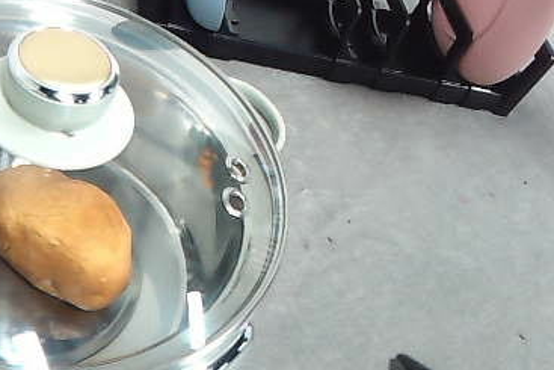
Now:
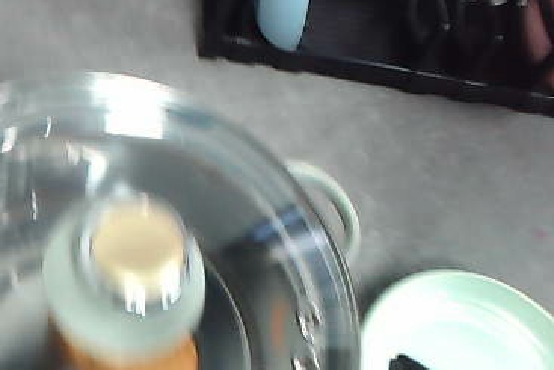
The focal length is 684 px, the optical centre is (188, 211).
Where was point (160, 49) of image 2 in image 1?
hidden
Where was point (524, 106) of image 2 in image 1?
[439, 95]
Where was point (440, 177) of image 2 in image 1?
[366, 150]
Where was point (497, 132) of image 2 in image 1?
[416, 116]
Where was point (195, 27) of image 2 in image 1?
hidden
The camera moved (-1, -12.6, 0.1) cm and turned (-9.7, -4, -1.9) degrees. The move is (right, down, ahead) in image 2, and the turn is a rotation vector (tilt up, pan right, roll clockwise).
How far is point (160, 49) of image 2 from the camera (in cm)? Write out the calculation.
In image 1: hidden, so can't triangulate
Estimated depth ≈ 58.4 cm
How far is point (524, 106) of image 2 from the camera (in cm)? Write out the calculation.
In image 1: (439, 95)
Lens distortion: small
With the camera's turn undone = (439, 95) rotated by (9.7, 4, 1.9) degrees = (514, -24)
Parallax in y = -24 − 106 = -130 px
Pixels from centre = -24 − 211 = -235 px
Depth = (focal length × move down − pixels from centre × move ahead) / parallax = (684 × (-12.6) − (-235) × 0.1) / (-130) = (-8618.4 − (-23.5)) / (-130) = -8594.9 / (-130) = 66.1 cm
